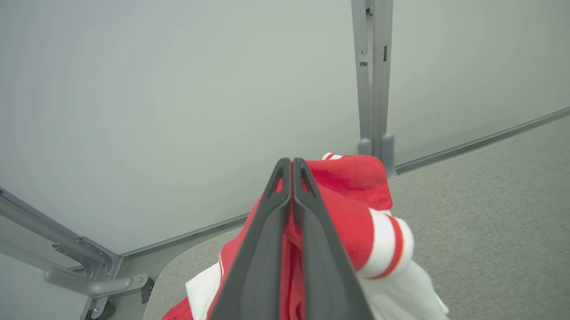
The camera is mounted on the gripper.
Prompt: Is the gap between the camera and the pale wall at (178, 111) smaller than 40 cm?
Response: no

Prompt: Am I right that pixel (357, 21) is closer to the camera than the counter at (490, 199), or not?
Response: no

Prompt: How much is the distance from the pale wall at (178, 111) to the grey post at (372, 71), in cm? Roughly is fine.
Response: The distance is about 47 cm.

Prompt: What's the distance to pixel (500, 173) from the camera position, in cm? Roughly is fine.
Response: Looks like 34 cm.

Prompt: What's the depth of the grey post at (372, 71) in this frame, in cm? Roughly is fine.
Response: 52 cm from the camera.

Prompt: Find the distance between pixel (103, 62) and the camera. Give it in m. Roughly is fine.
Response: It's roughly 0.41 m from the lens.

